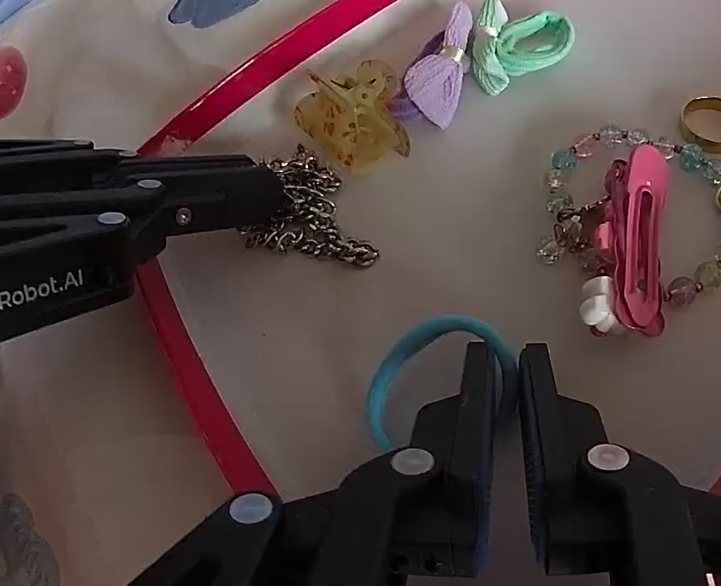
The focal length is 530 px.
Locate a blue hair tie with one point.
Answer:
(409,371)

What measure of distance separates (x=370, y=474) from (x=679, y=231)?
10.8 centimetres

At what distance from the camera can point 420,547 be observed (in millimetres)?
71

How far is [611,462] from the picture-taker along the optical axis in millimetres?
72

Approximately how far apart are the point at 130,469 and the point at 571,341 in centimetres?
12.8

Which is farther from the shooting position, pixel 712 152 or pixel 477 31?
pixel 477 31

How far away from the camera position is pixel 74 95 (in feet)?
0.893

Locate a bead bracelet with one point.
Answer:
[681, 291]

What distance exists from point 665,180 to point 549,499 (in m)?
0.102

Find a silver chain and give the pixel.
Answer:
(307, 216)

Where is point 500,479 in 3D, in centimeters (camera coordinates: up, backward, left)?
(-4.5, -11.7, -3.1)

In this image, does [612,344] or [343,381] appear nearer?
[612,344]

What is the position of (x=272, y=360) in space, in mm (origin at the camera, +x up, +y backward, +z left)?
(-21, -160, 27)

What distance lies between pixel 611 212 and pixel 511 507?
0.268 feet

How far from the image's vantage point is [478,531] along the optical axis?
72mm

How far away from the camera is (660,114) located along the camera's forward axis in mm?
146

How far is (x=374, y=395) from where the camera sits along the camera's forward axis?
0.138 metres

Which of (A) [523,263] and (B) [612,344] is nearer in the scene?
(B) [612,344]

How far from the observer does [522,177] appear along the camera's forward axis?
0.156 m

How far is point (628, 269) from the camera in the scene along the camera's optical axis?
11.5cm
